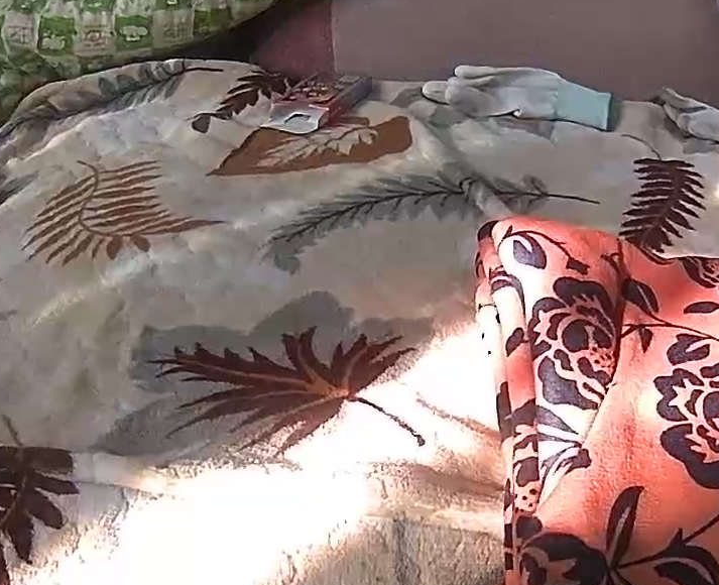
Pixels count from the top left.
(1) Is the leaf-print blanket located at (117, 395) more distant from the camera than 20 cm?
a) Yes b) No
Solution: a
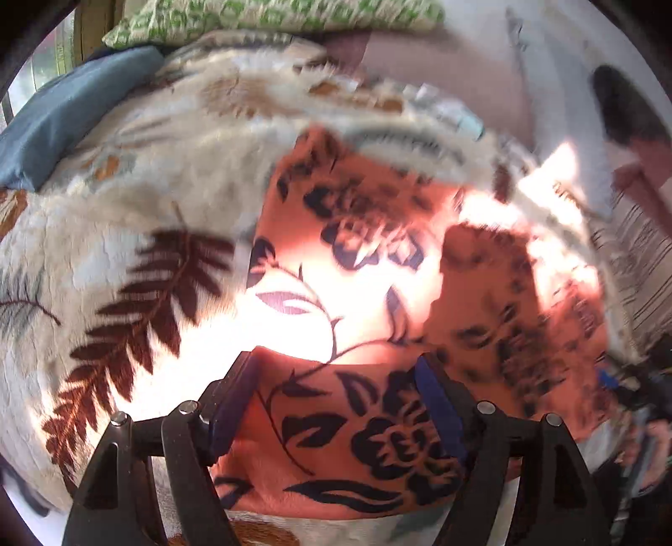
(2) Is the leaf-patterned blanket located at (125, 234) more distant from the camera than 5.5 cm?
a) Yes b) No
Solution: a
